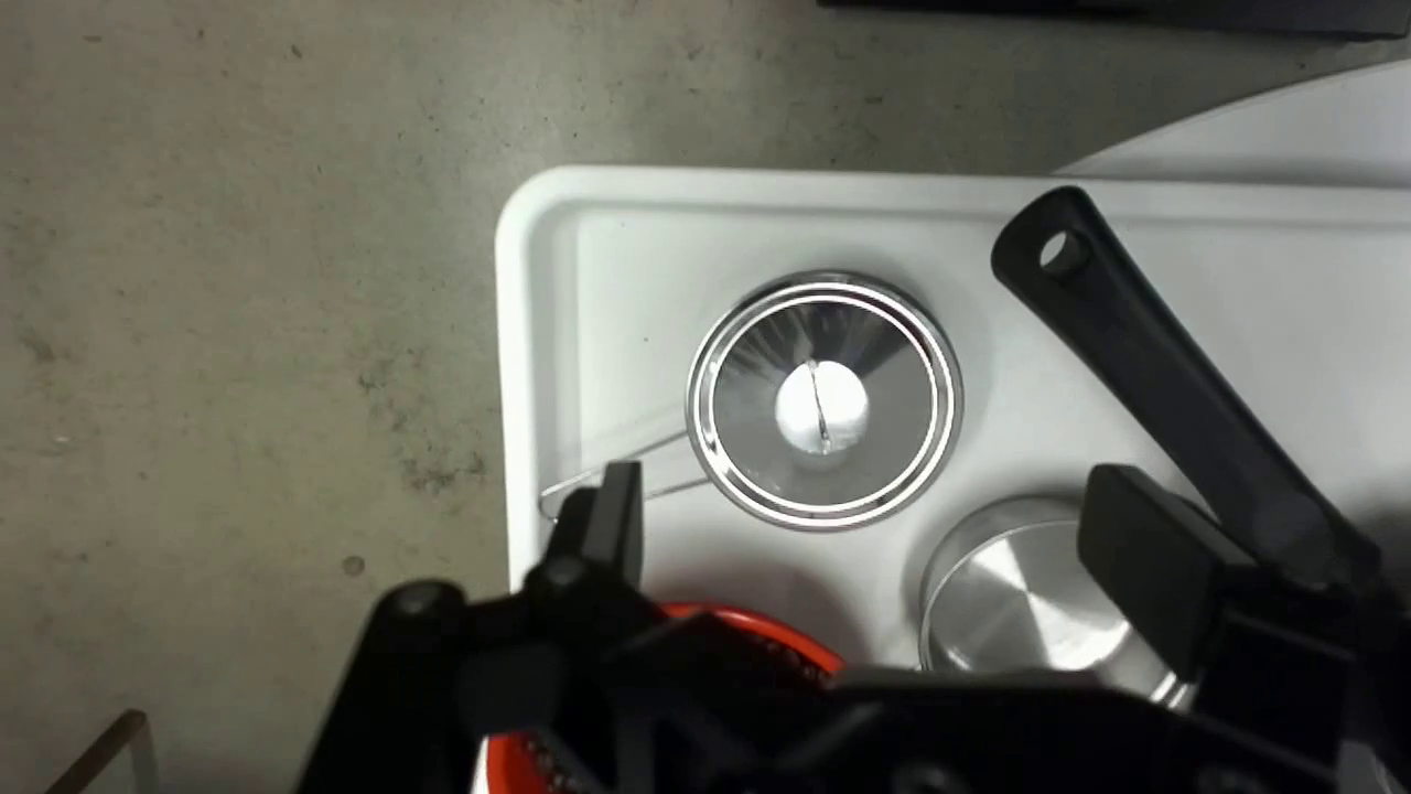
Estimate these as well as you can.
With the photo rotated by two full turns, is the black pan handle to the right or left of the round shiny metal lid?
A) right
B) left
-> A)
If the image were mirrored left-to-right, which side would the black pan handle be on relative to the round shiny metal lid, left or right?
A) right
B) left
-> B)
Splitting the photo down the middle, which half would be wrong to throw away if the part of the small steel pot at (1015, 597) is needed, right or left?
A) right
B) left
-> A)
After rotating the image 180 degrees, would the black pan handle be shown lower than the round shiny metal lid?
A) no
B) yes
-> B)
